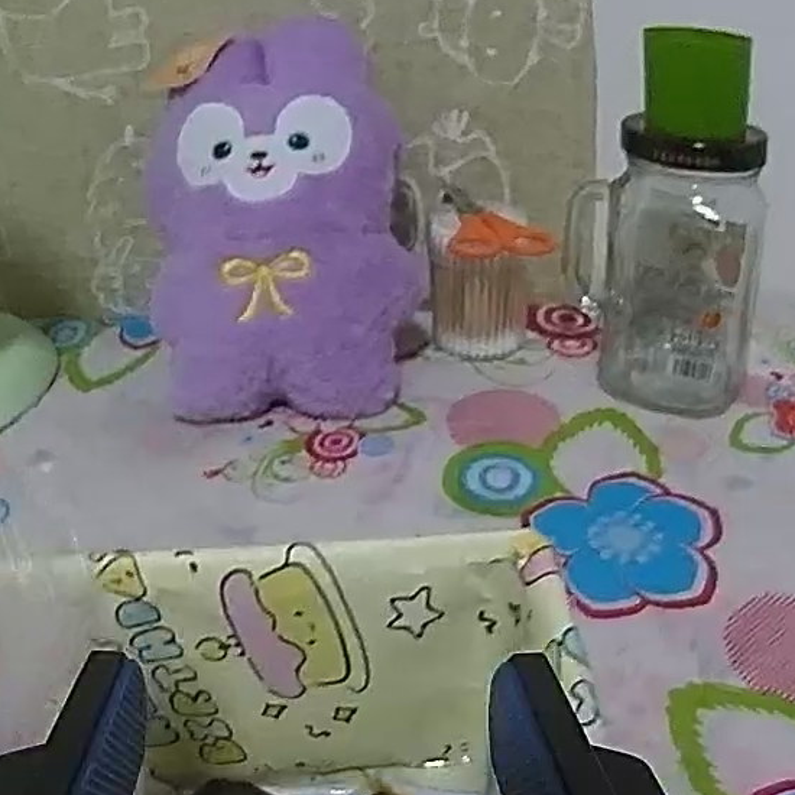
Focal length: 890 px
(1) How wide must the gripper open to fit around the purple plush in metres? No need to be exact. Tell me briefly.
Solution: Side to side, the width of the purple plush is about 0.12m.
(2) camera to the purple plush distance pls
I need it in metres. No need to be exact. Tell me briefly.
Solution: The distance from the camera to the purple plush is 0.43m.
